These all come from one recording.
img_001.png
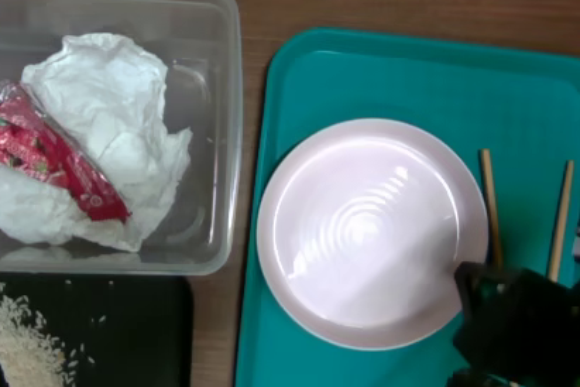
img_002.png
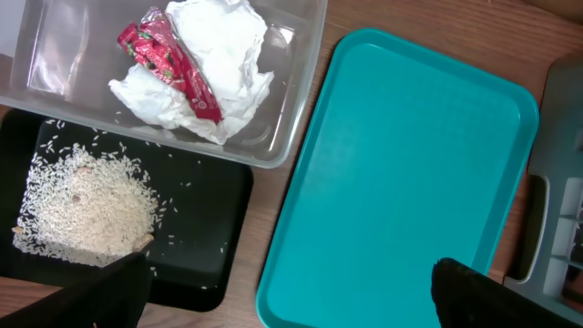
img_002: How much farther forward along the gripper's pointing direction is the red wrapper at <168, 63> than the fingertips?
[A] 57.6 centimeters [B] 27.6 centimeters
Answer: B
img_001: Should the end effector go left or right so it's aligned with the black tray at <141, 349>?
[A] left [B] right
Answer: A
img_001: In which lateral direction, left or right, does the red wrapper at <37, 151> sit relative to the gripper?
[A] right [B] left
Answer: B
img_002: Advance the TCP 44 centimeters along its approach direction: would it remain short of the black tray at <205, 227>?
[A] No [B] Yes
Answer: A
